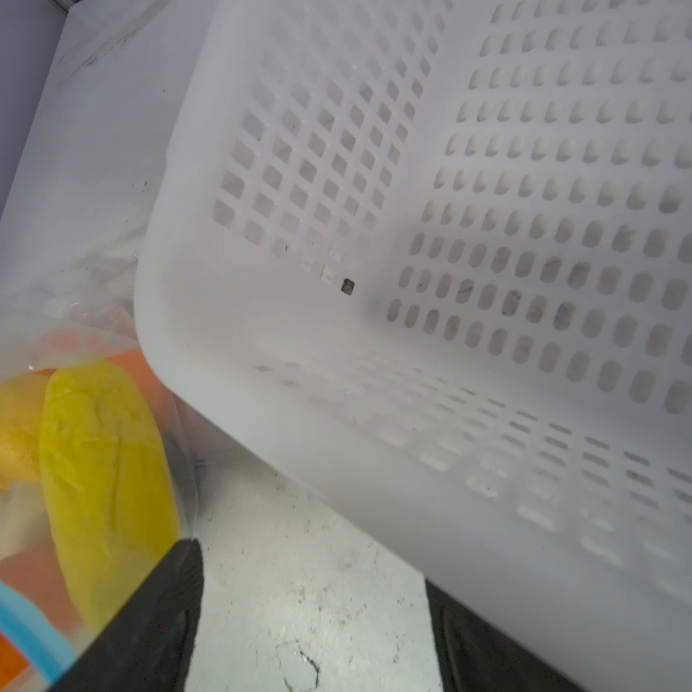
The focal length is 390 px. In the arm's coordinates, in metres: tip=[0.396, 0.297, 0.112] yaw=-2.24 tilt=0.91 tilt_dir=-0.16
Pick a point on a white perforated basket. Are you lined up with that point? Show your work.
White perforated basket: at (502, 286)
Going straight down, the gripper lands at: (415, 512)
Offset right in the picture ≈ 0.046 m
Offset up in the picture ≈ 0.085 m
Picture right, in the arm's axes = (cos(yaw), sin(yaw)) = (cos(-2.24), sin(-2.24)) = (-0.620, -0.784)
Picture up, in the arm's axes = (-sin(yaw), cos(yaw)) = (0.784, -0.620)
Move = offset right × picture right + offset up × picture up = 0.046 × (-0.620, -0.784) + 0.085 × (0.784, -0.620) = (0.038, -0.089) m
New position = tip + move = (0.396, 0.297) + (0.038, -0.089) = (0.434, 0.208) m
Distance to move = √(0.038² + (-0.089)²) = 0.097 m
Lined up (within 0.02 m)? 0.097 ≥ 0.02, so no
